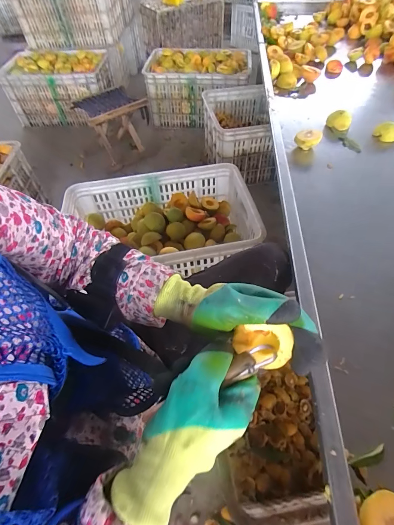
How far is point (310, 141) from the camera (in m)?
0.695
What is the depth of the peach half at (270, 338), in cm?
30.3
